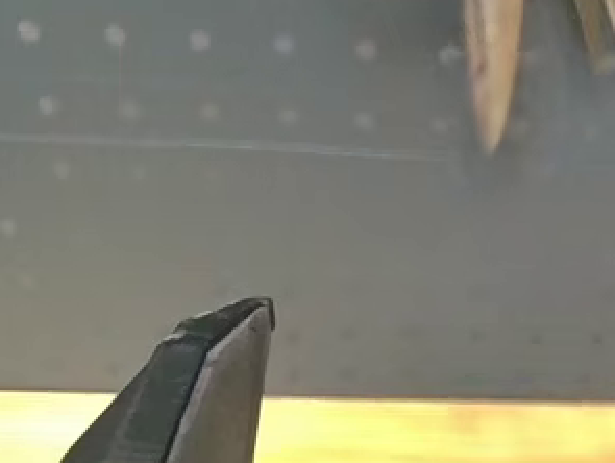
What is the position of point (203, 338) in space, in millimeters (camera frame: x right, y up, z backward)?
(-13, -14, -108)

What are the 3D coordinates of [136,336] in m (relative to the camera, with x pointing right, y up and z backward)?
(-0.063, -0.040, -0.320)

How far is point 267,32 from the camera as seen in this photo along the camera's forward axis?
0.799ft

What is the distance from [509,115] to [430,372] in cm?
11.6

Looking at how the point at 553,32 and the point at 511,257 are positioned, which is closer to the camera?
the point at 553,32

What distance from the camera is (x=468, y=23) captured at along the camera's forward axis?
0.23m

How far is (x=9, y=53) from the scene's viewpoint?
0.26 metres

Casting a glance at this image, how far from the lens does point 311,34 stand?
24.3cm

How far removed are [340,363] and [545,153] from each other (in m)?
0.12

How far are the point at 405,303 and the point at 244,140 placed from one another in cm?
8.5

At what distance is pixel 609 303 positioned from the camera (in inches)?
11.61

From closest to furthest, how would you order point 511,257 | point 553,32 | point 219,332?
point 219,332
point 553,32
point 511,257

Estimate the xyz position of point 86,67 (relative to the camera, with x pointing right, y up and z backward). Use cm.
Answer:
(-6.2, 4.7, -25.5)

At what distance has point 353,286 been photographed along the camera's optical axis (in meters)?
0.30

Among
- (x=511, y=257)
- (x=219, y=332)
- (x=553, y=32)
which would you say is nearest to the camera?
(x=219, y=332)

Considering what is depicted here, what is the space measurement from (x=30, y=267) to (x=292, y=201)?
0.10 meters

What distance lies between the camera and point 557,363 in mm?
314

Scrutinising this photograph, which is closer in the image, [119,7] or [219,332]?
[219,332]

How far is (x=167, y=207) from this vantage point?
0.28 m

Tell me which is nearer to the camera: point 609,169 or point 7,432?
point 609,169

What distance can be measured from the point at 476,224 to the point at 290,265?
6.7 centimetres

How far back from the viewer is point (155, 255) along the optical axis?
29.6 cm
